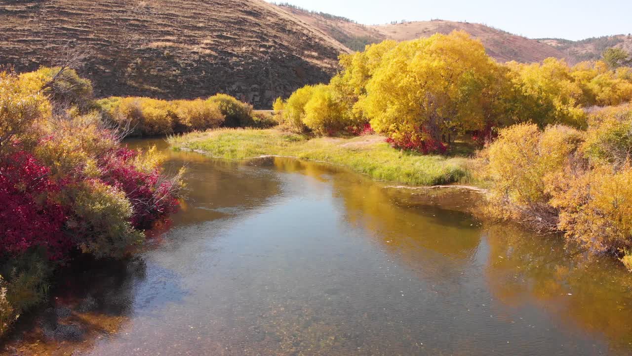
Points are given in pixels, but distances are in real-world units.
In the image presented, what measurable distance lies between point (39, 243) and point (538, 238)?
59.8 ft

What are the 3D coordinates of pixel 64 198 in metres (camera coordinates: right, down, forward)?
(-7.63, 0.62, 12.62)

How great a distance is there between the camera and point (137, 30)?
75.5m

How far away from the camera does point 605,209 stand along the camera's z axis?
46.2 feet

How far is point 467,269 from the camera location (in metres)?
14.6

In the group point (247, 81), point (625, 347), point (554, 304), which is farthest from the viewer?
point (247, 81)

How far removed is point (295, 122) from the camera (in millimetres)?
51344

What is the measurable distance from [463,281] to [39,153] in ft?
44.7

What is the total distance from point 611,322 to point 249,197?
1759 centimetres

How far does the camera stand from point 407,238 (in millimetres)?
17547

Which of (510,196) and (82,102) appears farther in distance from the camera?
(82,102)

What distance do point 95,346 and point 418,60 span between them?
27773 mm

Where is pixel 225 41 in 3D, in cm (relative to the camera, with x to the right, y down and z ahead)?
(-1706, -2576, 7881)

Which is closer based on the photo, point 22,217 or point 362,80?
point 22,217

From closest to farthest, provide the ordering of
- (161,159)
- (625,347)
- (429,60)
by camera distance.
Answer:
(625,347), (161,159), (429,60)

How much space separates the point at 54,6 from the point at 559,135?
8415 centimetres

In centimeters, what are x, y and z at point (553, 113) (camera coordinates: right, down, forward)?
(1750, -471, 3064)

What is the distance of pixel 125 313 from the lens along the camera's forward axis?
11305 mm

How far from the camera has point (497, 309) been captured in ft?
39.0

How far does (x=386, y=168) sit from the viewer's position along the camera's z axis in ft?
99.0

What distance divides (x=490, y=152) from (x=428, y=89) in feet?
41.9

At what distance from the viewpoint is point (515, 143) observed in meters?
18.6

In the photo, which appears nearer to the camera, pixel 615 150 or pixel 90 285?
pixel 90 285
